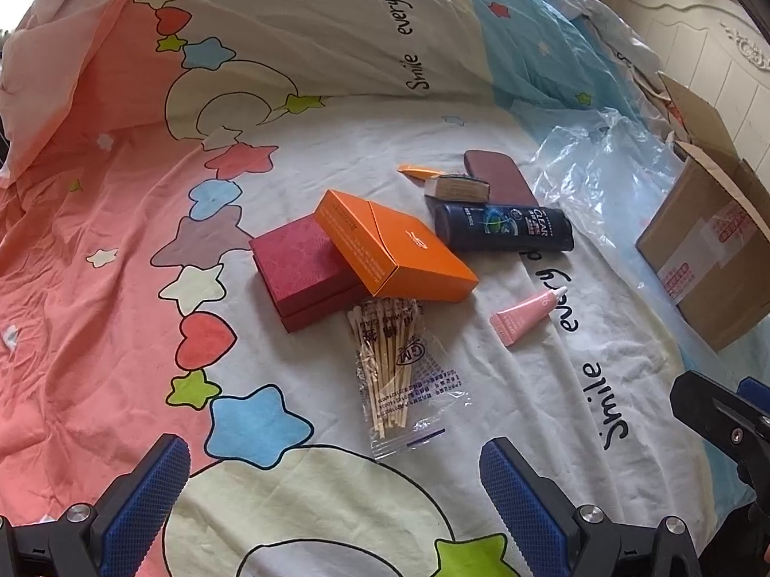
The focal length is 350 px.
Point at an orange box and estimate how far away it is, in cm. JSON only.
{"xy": [393, 252], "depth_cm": 18.0}
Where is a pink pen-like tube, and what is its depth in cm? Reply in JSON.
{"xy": [512, 322], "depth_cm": 22.9}
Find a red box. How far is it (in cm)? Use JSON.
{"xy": [311, 283], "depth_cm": 21.6}
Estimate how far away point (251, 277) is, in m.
0.266
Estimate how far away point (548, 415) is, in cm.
20.6
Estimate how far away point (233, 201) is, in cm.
31.3
